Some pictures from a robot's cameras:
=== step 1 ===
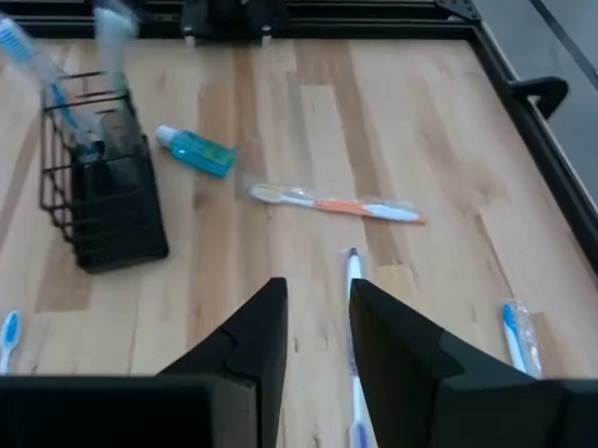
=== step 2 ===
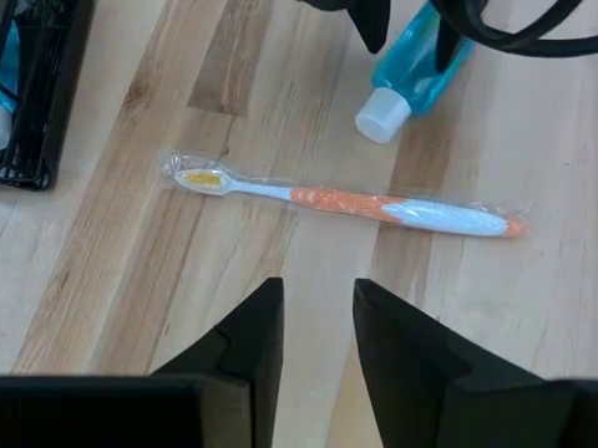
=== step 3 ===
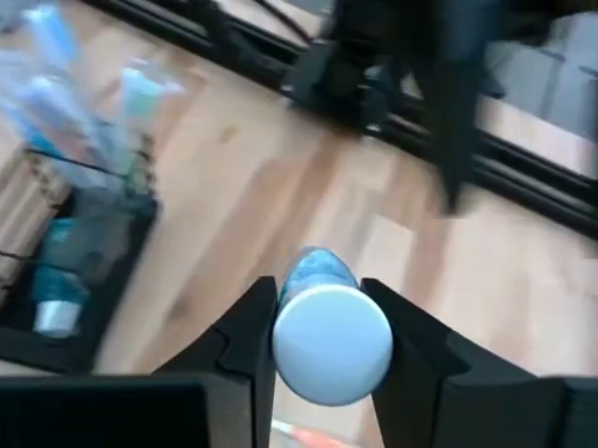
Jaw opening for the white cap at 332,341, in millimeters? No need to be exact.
22 millimeters
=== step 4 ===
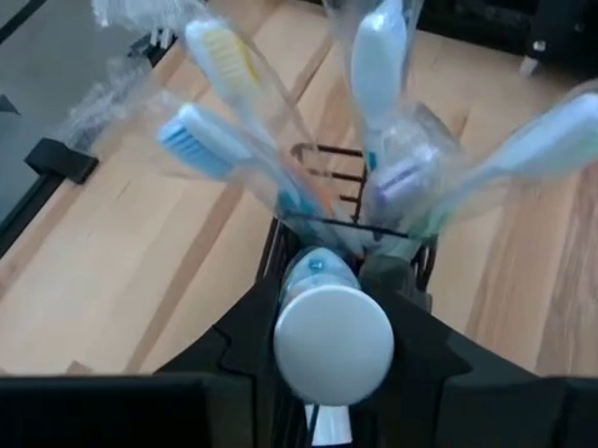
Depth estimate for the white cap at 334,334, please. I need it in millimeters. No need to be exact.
74 millimeters
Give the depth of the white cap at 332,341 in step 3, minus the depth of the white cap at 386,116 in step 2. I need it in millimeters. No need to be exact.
-134 millimeters
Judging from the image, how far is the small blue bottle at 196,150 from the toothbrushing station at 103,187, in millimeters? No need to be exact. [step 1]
102 millimeters
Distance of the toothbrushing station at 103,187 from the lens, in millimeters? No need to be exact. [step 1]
408 millimeters
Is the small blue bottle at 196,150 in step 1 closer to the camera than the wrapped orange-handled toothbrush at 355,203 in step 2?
no
